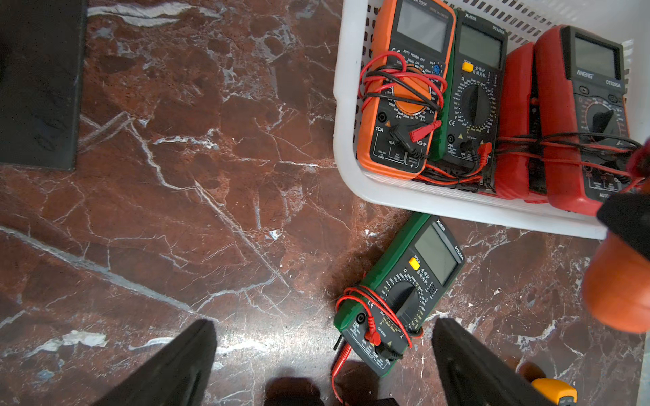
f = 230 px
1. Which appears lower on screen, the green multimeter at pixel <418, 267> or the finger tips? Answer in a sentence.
The finger tips are lower in the picture.
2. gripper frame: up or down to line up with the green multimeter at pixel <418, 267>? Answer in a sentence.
In the gripper frame, the vertical direction toward the green multimeter at pixel <418, 267> is down.
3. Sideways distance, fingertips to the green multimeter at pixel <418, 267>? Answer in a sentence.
For the fingers to line up with the green multimeter at pixel <418, 267>, the hand should shift 0.105 m to the right.
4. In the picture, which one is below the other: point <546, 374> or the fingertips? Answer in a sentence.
Point <546, 374> appears below the fingertips in the picture.
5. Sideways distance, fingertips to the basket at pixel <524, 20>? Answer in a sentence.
For the fingers to line up with the basket at pixel <524, 20>, the hand should shift 0.250 m to the right.
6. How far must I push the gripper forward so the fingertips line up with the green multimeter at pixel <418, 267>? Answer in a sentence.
In the gripper's forward direction, the gap from the tips to the green multimeter at pixel <418, 267> measures 0.132 m.
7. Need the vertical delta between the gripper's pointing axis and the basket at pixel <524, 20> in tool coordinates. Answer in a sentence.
According to the wrist camera, the basket at pixel <524, 20> sits relative to the claw's center line at 0.149 m up.
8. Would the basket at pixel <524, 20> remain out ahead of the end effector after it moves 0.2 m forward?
Yes.
